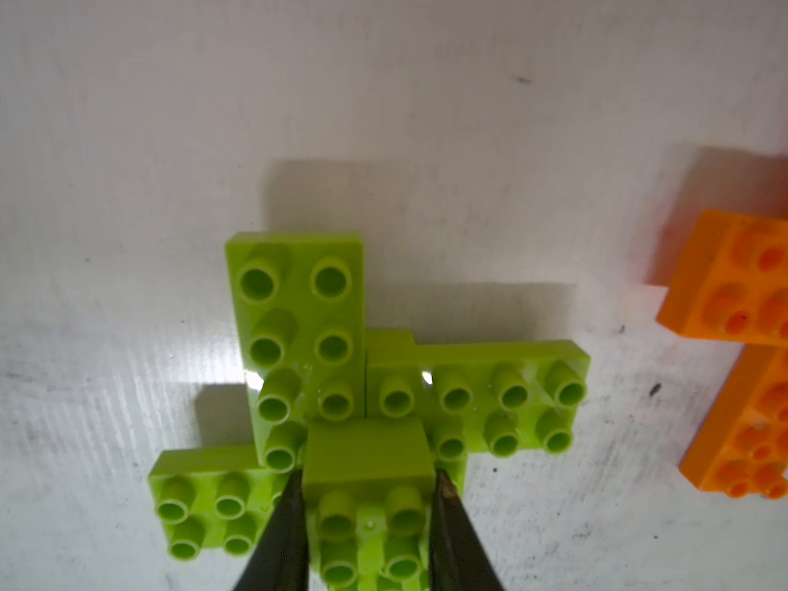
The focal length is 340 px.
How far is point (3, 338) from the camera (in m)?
0.104
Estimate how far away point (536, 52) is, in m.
0.090
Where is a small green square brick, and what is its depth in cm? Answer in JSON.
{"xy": [495, 396], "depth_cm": 9.7}
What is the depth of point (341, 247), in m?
0.079
